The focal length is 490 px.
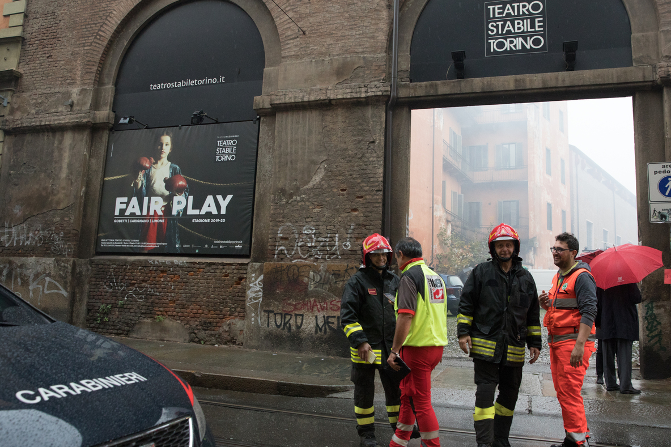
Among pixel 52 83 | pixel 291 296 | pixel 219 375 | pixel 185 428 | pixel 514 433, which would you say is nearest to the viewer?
pixel 185 428

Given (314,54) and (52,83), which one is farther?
(52,83)

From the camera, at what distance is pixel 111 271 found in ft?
36.2

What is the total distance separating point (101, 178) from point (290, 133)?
4837 millimetres

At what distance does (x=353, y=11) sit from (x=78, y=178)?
7.25 meters

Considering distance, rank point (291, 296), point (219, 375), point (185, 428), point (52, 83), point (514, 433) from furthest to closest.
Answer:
point (52, 83), point (291, 296), point (219, 375), point (514, 433), point (185, 428)

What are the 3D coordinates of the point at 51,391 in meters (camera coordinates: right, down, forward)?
(-1.18, 0.70, 2.07)

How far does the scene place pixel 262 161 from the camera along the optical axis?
1024 centimetres

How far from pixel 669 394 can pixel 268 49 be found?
30.7 ft

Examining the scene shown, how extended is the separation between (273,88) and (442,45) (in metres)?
3.55

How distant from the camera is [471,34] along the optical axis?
31.1ft

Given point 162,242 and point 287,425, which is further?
point 162,242

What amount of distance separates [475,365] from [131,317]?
8670 millimetres

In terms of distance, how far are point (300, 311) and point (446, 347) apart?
147 inches

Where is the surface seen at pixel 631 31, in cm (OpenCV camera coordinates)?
(527, -342, 862)

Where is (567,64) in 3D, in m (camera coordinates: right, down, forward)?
(4.19, -2.88, 8.78)

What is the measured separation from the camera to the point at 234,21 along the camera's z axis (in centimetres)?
1106

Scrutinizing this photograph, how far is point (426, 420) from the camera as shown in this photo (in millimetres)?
3748

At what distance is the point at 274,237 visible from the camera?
31.9 ft

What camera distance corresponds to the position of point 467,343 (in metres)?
4.14

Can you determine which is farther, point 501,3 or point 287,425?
point 501,3

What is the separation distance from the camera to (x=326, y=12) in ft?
32.8

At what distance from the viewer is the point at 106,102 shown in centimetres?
1172
